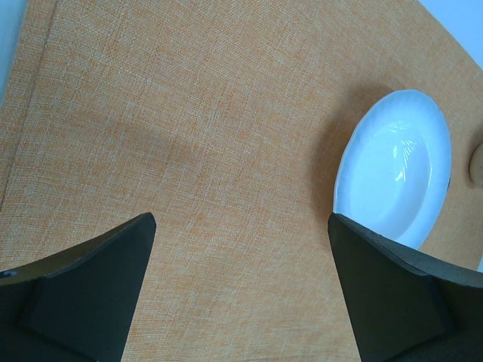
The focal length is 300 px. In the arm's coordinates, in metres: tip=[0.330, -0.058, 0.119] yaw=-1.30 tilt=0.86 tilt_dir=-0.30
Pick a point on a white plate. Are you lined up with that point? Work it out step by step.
White plate: pixel (395, 169)
Where the gripper would land if lowered vertically: (174, 187)
Offset right in the picture ≈ 0.273 m
Offset up in the picture ≈ -0.004 m
Picture right, in the arm's axes = (cos(yaw), sin(yaw)) = (cos(-1.30), sin(-1.30)) = (0.267, -0.964)
Picture up, in the arm's axes = (-sin(yaw), cos(yaw)) = (0.964, 0.267)
Move = offset right * picture right + offset up * picture up = 0.273 * (0.267, -0.964) + (-0.004) * (0.964, 0.267) = (0.069, -0.264) m
Goal = tip + move = (0.330, -0.058) + (0.069, -0.264) = (0.399, -0.322) m
Distance to move = sqrt(0.069^2 + (-0.264)^2) = 0.273 m
Lined up (within 0.02 m)? 0.273 >= 0.02, so no
